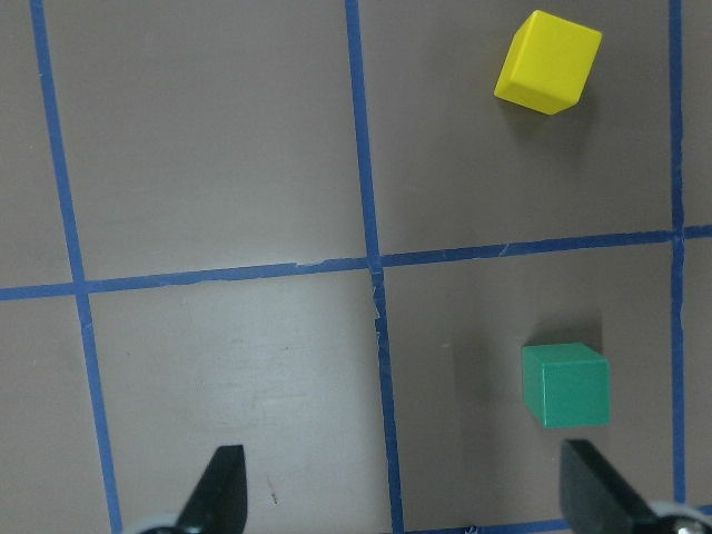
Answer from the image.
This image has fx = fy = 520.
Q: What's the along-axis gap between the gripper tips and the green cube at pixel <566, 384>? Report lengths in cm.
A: 20.7 cm
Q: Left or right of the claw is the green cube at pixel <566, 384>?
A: Right
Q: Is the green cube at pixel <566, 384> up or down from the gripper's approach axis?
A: Down
